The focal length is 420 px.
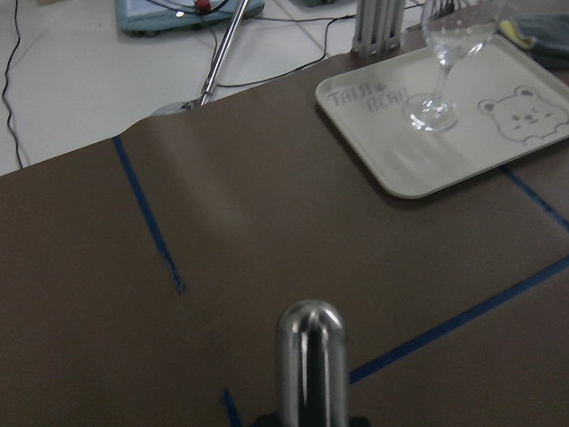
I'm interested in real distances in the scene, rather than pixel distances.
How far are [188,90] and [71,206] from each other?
35.2 centimetres

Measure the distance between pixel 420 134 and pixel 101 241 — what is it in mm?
346

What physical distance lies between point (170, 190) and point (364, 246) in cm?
20.2

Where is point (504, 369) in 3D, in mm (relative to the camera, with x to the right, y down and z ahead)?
(175, 124, 334)

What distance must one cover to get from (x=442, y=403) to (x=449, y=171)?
222 millimetres

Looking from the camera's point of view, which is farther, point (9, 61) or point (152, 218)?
point (9, 61)

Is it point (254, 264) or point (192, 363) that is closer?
point (192, 363)

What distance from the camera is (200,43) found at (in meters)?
0.77

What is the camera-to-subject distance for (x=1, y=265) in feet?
1.30

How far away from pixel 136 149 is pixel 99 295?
164mm

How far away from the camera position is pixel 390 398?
32.7 cm

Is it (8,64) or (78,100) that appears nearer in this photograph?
(78,100)

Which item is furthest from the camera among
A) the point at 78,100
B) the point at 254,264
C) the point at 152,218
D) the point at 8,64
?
the point at 8,64

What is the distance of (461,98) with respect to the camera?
480 mm

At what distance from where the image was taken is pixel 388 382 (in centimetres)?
33.3

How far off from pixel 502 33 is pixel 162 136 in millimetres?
437

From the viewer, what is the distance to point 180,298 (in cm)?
37.4

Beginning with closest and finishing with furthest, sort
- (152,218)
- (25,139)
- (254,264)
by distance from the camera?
(254,264), (152,218), (25,139)

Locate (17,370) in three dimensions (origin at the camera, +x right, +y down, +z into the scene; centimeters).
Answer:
(-22.4, 13.2, 35.1)

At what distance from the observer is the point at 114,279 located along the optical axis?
1.265 ft

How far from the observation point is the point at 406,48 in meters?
0.53

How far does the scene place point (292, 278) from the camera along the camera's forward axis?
0.38m

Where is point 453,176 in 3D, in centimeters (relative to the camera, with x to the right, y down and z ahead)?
(17.1, -3.7, 42.7)
